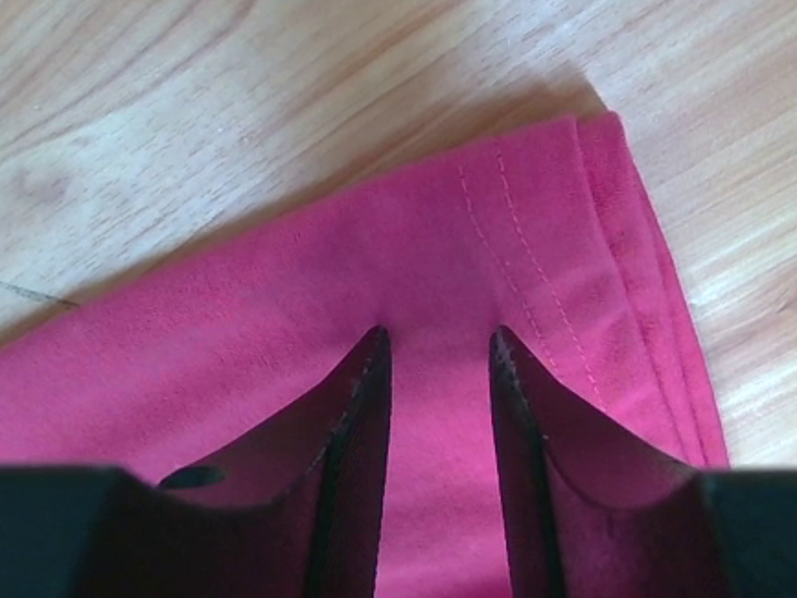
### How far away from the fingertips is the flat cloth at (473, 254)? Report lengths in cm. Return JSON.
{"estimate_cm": 2.3}

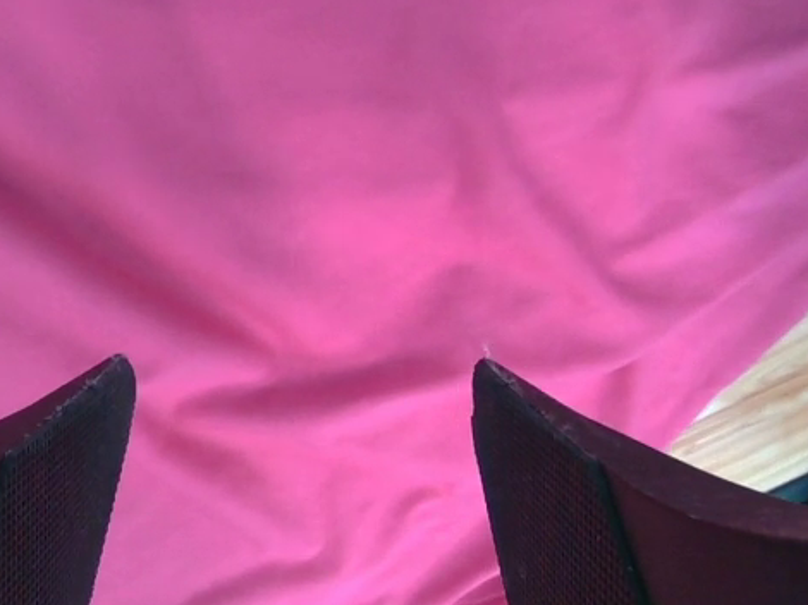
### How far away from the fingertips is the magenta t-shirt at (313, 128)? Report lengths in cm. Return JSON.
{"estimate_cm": 9.1}

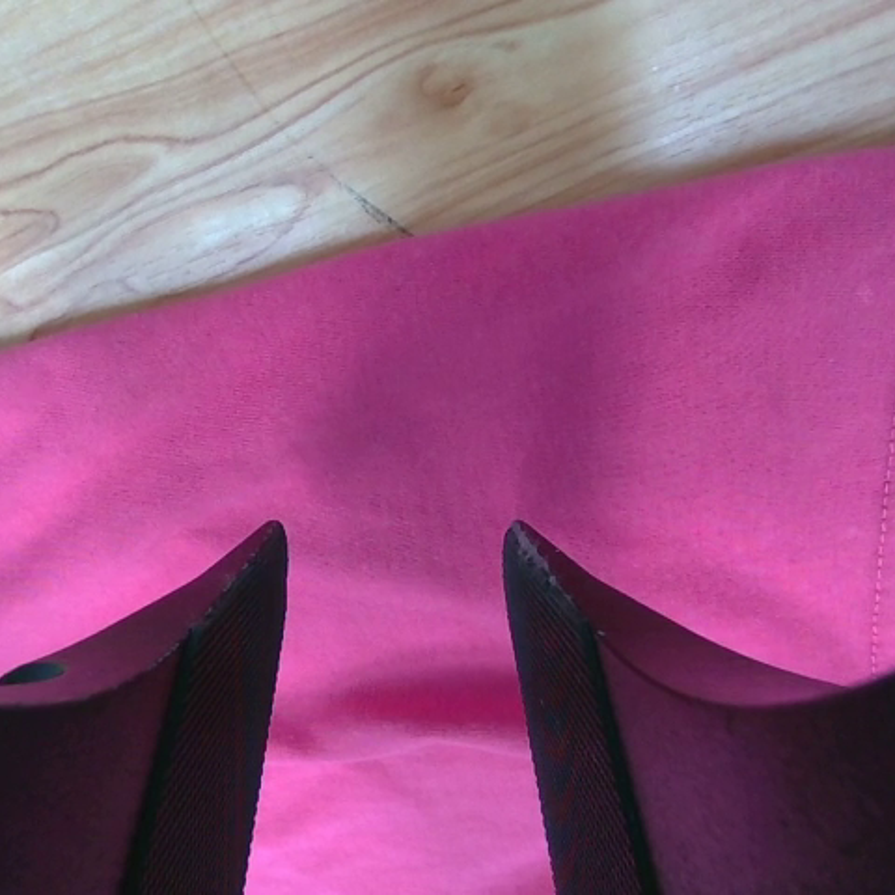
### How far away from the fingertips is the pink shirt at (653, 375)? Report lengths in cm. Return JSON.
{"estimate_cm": 6.1}

